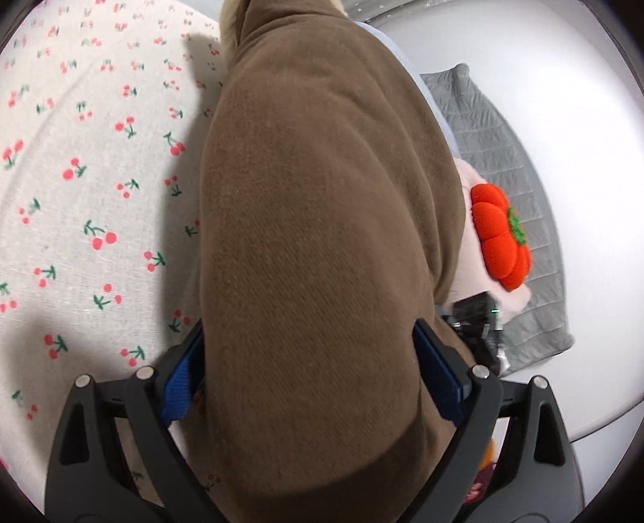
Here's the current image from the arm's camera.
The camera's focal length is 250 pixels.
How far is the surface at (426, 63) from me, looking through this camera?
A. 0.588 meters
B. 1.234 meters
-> B.
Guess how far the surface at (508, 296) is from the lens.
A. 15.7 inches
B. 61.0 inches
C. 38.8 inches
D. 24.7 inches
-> D.
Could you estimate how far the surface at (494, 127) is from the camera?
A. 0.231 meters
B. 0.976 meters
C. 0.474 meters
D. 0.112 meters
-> B.
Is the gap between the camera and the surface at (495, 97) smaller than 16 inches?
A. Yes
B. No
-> B.
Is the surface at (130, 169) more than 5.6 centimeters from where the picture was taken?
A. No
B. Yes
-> B.
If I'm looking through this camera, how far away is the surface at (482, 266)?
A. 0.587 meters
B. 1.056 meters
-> A.
